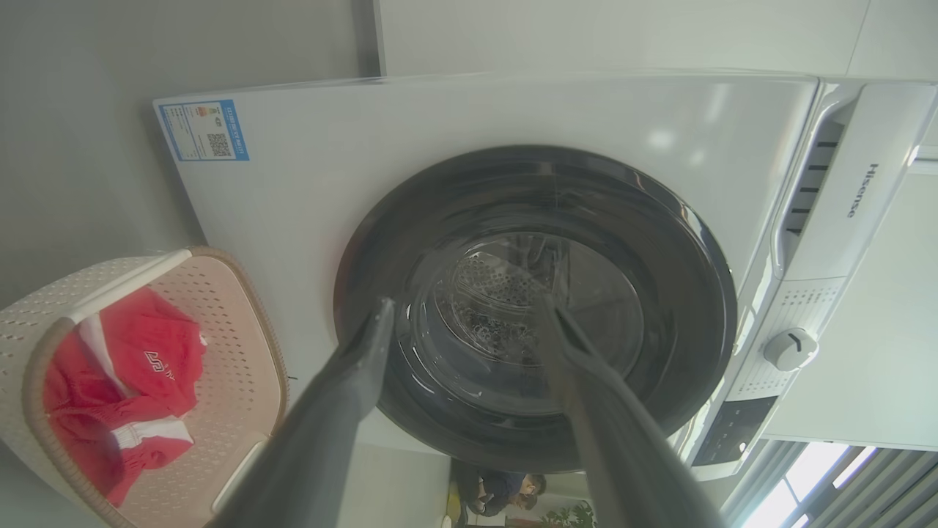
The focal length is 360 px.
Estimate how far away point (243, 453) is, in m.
0.481
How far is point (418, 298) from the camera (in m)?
0.473
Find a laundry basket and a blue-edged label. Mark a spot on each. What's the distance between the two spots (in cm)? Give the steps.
Laundry basket: at (193, 276), depth ≈ 41.1 cm
Blue-edged label: at (203, 127), depth ≈ 42.3 cm
Offset across the image ≈ 18.1 cm
Depth offset = 42.3 - 41.1 = 1.2 cm
Total distance = √(offset across the image² + depth offset²) = √(18.1² + 1.2²) = 18.1 cm
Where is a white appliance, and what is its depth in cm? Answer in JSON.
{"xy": [780, 152], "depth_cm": 33.0}
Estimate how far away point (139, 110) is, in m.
0.431
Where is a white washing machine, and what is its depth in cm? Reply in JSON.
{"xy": [662, 196], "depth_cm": 33.8}
